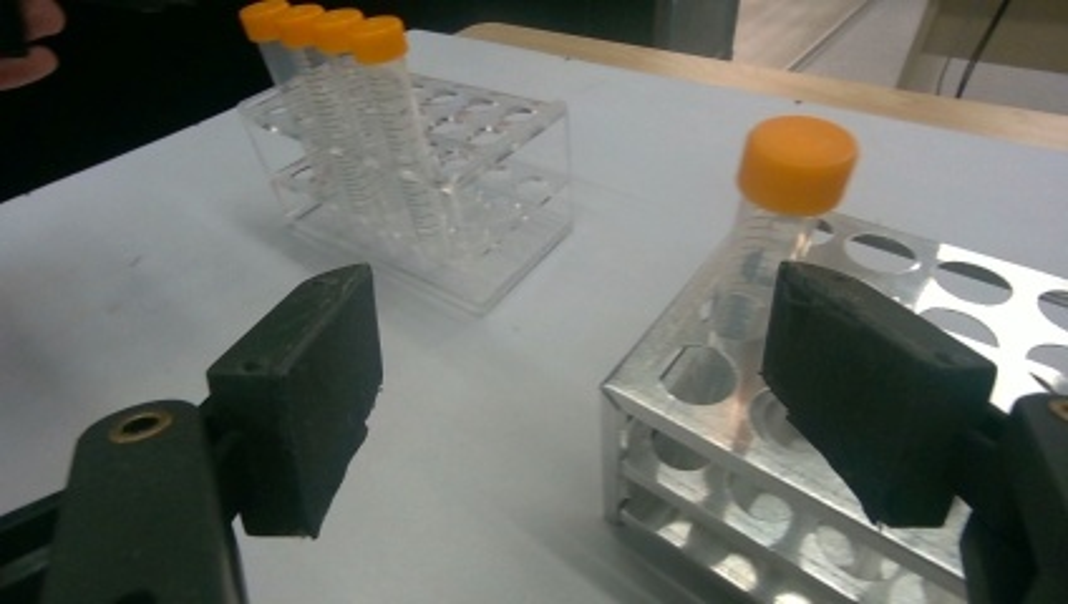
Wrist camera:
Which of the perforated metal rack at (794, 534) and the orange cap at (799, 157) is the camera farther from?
The perforated metal rack.
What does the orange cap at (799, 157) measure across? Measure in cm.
Around 1.9 cm, I'd say.
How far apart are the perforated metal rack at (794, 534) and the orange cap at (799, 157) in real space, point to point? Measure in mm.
My estimate is 92 mm.
